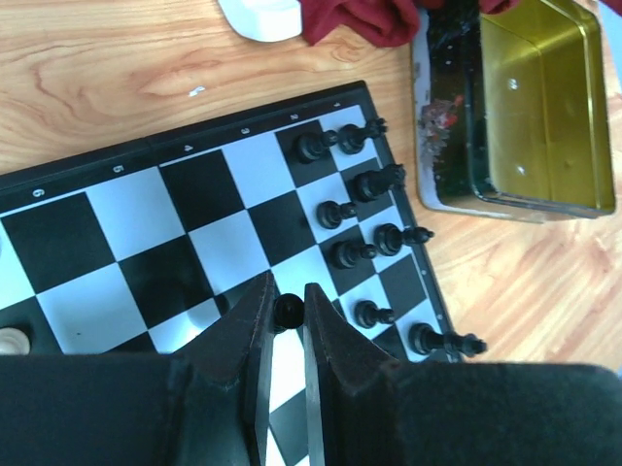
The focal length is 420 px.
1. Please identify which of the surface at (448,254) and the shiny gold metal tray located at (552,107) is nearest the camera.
Pretty sure it's the surface at (448,254).
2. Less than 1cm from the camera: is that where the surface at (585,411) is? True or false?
false
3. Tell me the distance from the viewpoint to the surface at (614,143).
I'd say 48.7cm.
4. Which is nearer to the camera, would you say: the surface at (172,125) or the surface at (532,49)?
The surface at (172,125) is closer.
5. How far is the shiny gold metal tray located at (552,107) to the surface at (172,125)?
It's about 35.0cm.
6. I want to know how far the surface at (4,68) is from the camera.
I'd say 16.7cm.
